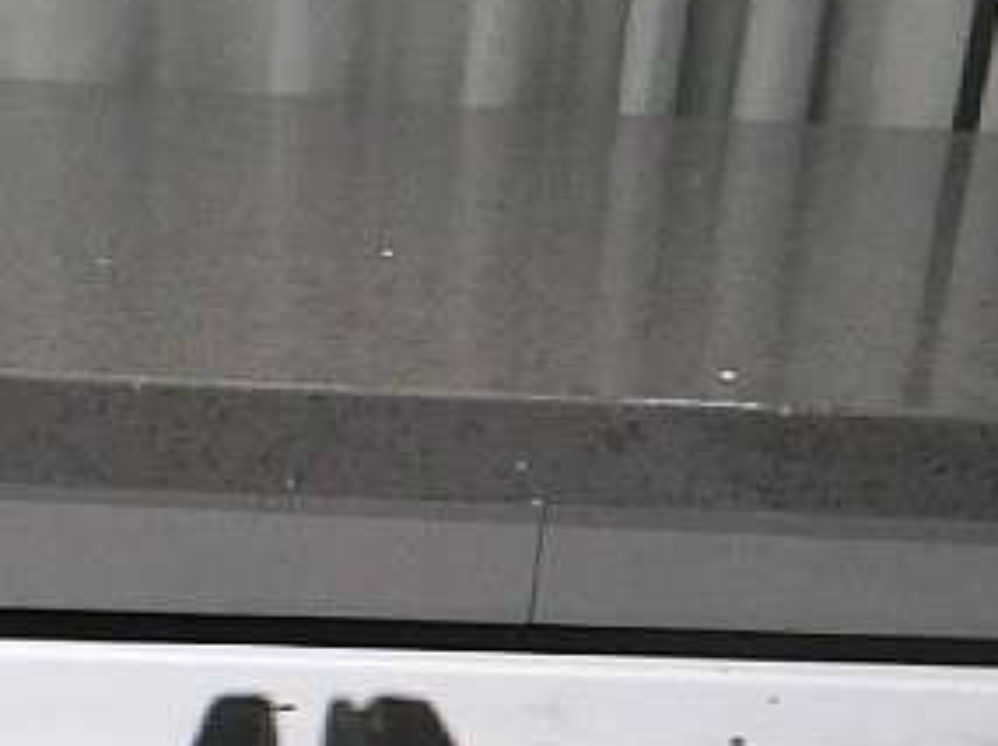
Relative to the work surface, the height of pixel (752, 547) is 1.6 inches.
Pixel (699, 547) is 1.6 inches above the work surface.
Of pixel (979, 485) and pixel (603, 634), pixel (603, 634) is lower.
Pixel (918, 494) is 2.6 inches above the work surface.
